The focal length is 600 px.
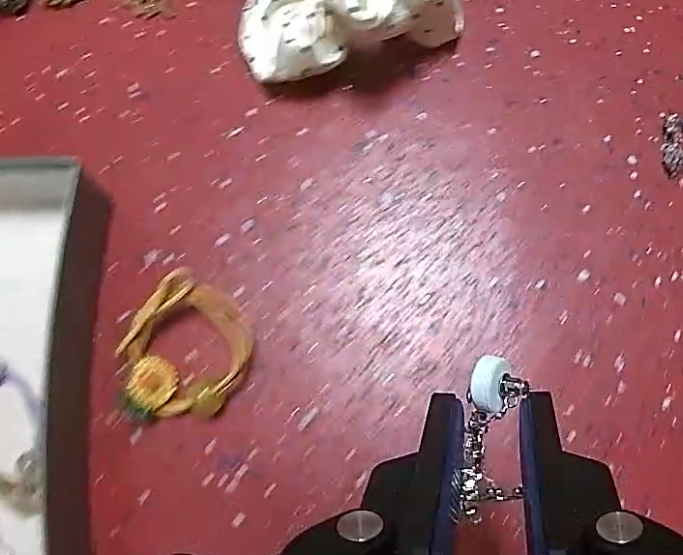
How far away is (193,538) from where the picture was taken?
0.208 meters

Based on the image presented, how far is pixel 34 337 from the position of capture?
23.4cm

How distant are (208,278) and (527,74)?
0.544ft

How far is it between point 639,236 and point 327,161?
5.30 inches

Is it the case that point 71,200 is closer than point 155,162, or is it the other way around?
point 71,200

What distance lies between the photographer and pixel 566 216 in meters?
0.230

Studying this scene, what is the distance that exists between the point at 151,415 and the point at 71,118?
149mm

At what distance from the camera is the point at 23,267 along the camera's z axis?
24.4 centimetres

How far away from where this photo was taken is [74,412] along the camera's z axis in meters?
0.215

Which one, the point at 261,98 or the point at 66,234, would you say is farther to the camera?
the point at 261,98

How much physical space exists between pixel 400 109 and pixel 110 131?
0.450 ft

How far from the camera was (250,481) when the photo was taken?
0.213 m

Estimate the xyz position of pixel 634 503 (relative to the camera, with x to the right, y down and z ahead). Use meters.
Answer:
(0.106, 0.087, 0.194)

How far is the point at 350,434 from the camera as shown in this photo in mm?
214

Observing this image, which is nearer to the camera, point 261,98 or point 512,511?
point 512,511

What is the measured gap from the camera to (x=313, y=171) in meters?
0.246

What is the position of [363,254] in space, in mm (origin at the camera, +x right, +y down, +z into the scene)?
(8, -9, 234)

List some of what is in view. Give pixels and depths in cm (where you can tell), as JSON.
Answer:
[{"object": "white-lined jewelry box", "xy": [32, 177], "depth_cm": 23.1}, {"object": "pale blue bead", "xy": [490, 375], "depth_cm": 12.3}, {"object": "yellow bracelet", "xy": [187, 351]}, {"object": "polka-dot scrunchie", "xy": [356, 8], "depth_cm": 21.4}]
